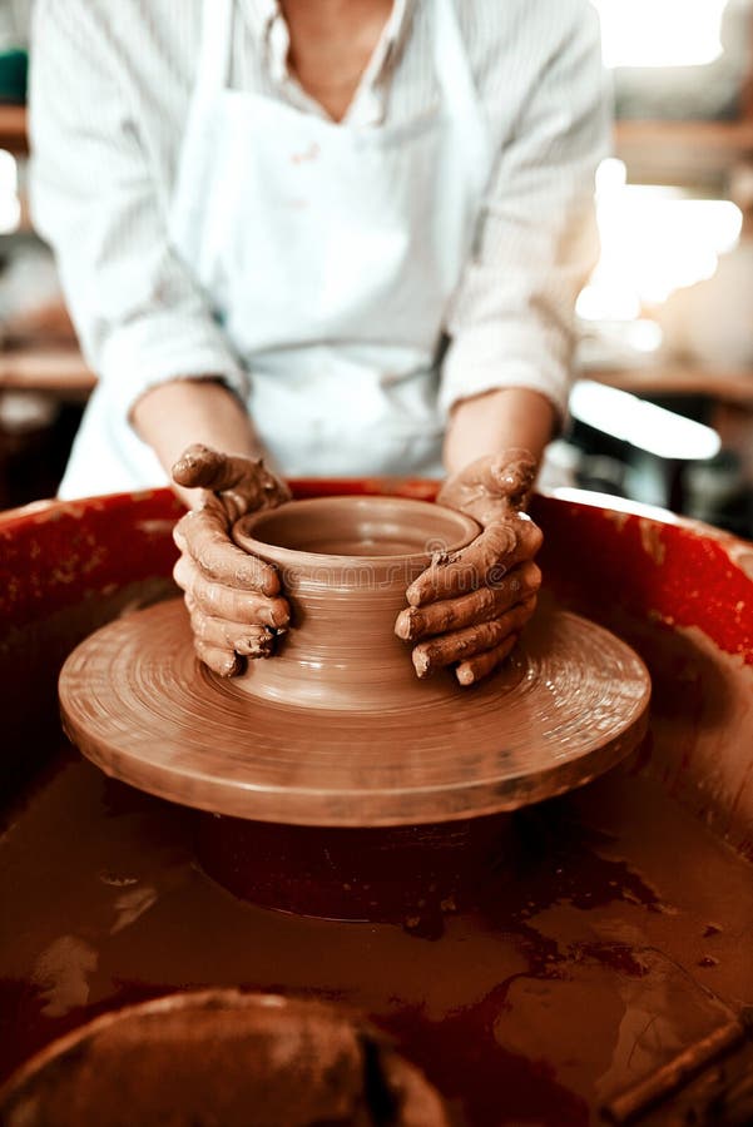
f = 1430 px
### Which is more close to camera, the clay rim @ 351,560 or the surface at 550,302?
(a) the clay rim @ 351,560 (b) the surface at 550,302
(a)

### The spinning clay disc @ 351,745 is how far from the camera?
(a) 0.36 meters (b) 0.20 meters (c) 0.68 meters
(c)

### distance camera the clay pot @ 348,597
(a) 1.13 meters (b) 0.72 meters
(b)

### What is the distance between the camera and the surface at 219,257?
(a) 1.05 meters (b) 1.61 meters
(a)

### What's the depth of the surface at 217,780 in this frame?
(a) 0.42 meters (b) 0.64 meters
(b)

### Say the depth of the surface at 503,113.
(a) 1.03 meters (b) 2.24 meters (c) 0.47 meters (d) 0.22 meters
(a)

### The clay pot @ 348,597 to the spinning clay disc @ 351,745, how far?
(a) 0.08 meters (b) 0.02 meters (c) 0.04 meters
(a)

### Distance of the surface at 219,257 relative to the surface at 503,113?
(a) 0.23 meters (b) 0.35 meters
(a)

